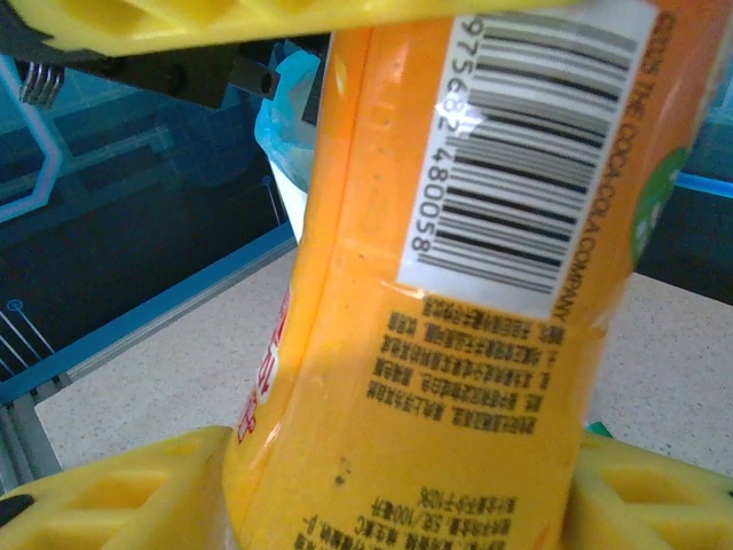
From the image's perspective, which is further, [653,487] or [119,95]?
[119,95]

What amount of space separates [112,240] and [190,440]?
69.4 cm

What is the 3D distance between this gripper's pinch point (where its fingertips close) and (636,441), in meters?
0.464

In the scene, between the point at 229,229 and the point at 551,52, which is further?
the point at 229,229

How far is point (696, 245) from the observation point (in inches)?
22.41

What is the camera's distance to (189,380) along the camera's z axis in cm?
58.3

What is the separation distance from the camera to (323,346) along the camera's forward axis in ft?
0.182

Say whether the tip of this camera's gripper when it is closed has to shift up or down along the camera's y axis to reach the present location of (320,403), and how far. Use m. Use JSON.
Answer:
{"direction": "up", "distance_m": 0.019}

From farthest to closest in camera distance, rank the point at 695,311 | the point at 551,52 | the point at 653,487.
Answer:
the point at 695,311
the point at 653,487
the point at 551,52

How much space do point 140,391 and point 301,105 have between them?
41.2cm

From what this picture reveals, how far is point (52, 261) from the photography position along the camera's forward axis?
2.049ft

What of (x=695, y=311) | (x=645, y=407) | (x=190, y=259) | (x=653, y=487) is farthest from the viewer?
(x=190, y=259)

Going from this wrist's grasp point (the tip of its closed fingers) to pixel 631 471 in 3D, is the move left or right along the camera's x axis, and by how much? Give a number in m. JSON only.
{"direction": "right", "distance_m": 0.040}

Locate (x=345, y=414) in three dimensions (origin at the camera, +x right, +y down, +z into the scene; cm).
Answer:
(-0.3, 1.6, 5.4)

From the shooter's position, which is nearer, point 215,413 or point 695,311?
point 215,413

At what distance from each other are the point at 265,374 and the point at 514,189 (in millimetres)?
42

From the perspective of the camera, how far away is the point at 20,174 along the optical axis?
0.562 metres

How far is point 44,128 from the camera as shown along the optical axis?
22.15 inches

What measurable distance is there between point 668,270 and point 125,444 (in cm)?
73.1

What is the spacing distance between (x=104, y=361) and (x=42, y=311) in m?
0.114

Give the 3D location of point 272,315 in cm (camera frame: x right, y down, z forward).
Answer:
(-14.2, 5.3, 66.3)

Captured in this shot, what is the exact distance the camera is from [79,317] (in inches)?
26.80

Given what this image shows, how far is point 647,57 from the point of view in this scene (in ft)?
0.147

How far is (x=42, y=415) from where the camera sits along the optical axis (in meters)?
0.565

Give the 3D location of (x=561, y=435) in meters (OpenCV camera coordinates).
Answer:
(0.024, 0.019, 0.055)

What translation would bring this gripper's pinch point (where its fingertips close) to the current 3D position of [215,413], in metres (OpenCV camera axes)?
(-0.185, 0.126, 0.445)

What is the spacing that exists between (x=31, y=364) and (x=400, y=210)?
0.797m
